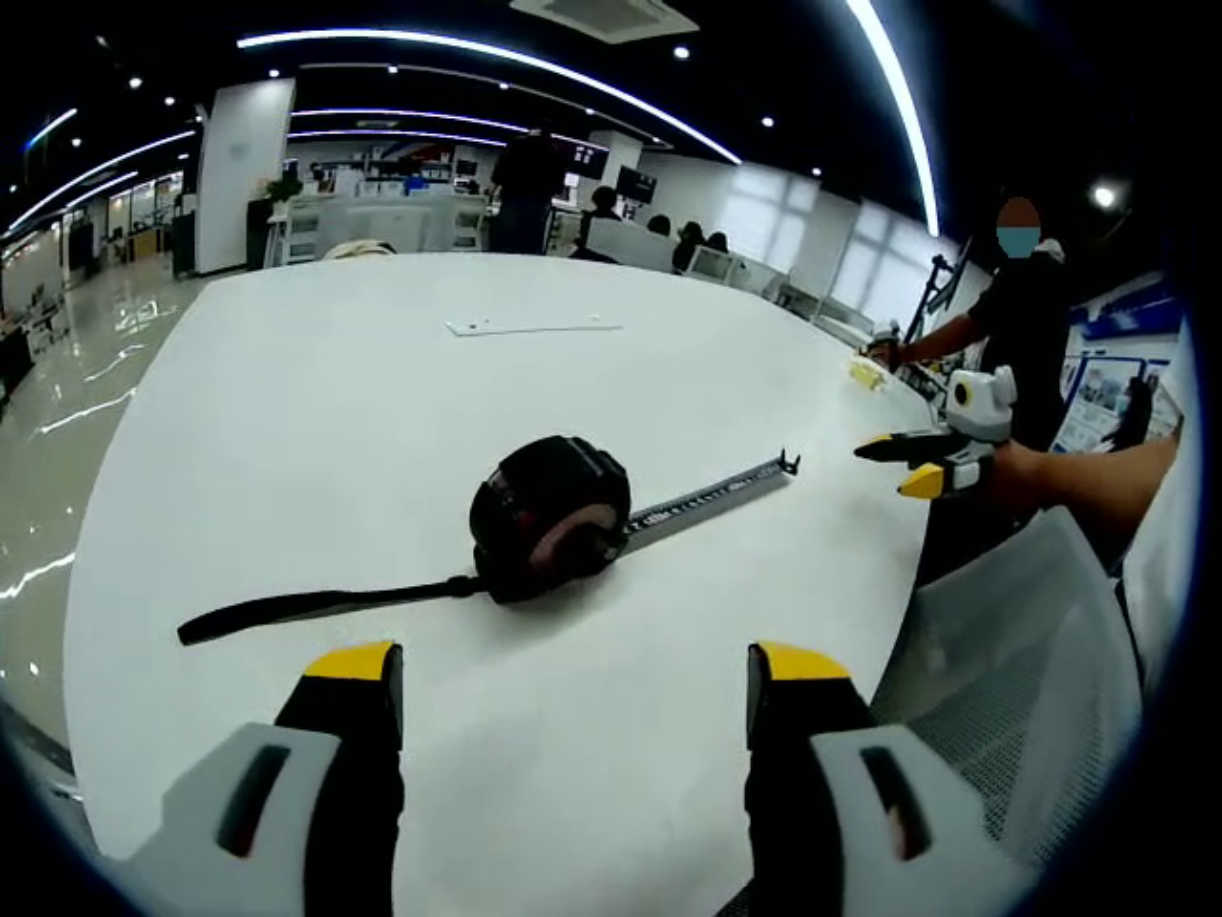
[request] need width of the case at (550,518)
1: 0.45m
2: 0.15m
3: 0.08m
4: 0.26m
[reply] 3
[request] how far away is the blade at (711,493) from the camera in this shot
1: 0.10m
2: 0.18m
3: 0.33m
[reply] 3
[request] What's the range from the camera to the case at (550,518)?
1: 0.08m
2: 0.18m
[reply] 2
